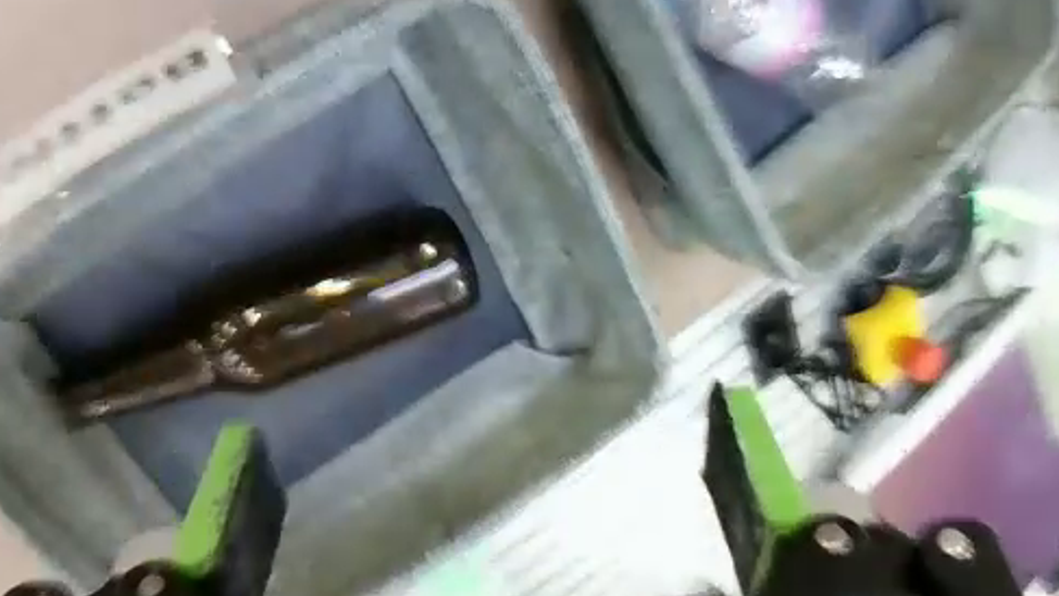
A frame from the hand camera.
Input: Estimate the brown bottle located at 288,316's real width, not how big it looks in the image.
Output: approx. 5.4 centimeters
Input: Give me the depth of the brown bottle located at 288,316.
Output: approx. 32.8 centimeters
